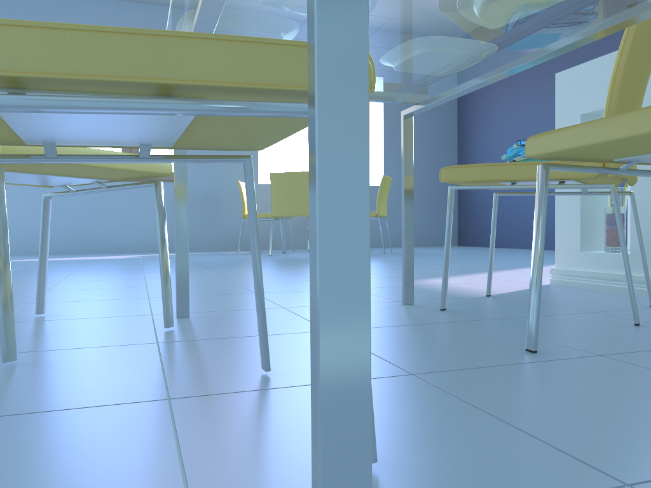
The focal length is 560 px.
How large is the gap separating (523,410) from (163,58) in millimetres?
550

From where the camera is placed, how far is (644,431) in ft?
1.97

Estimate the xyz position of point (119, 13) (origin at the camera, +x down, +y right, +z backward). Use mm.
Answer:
(-2287, -2042, -5580)

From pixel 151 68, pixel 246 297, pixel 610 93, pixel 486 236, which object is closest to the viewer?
pixel 151 68

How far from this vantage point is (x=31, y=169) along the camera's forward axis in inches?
42.1

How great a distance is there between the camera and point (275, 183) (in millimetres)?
4717

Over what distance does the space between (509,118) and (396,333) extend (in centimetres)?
524

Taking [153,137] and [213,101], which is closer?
[213,101]

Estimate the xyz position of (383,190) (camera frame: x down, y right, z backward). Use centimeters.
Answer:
(-49, 53, -511)

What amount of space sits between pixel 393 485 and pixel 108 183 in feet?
18.4

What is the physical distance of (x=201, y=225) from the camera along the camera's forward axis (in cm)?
588

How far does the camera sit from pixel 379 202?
5.09m

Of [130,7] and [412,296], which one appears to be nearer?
[412,296]

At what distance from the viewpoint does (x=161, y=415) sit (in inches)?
26.2

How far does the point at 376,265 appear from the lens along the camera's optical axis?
3384 millimetres

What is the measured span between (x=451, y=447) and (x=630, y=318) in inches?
39.0

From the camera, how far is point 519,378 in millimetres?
816

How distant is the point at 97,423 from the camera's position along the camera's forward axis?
0.64 metres

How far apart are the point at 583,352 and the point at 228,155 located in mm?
687

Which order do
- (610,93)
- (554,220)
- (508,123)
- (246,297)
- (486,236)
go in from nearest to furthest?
(610,93) < (246,297) < (554,220) < (508,123) < (486,236)

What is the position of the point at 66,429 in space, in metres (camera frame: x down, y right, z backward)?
(0.20, -0.29, -0.62)

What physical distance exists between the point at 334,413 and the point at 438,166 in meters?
6.66

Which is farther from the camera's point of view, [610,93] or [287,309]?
[287,309]
